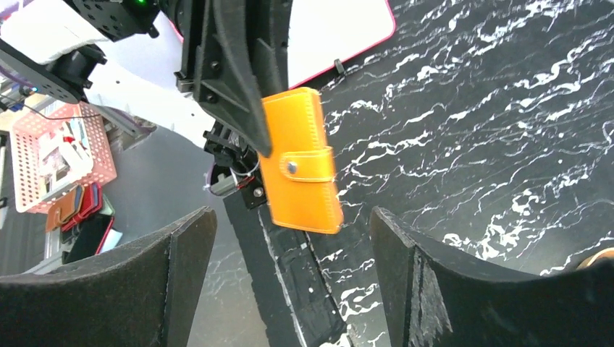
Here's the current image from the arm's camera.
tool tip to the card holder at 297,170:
3.1 inches
